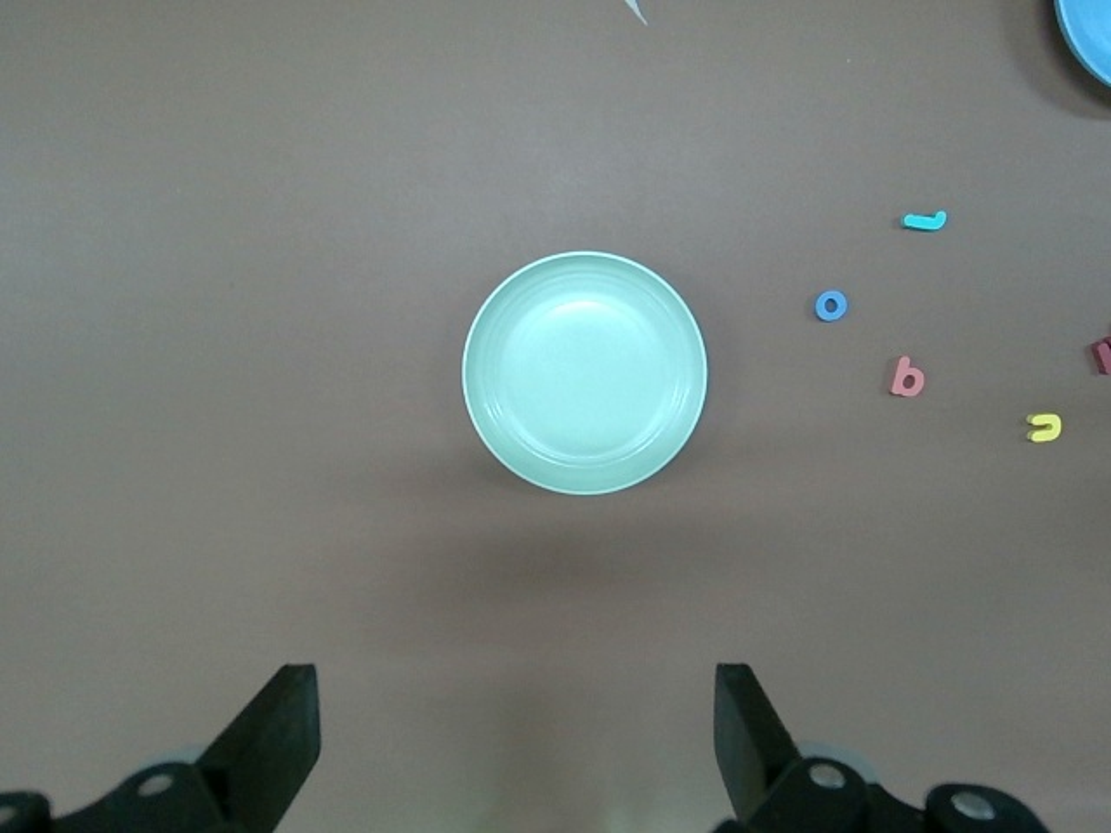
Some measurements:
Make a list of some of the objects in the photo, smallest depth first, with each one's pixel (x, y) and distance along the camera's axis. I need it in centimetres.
1. blue letter o: [830, 306], 55.4 cm
2. mint green plate: [584, 372], 56.3 cm
3. pink letter b: [908, 380], 56.4 cm

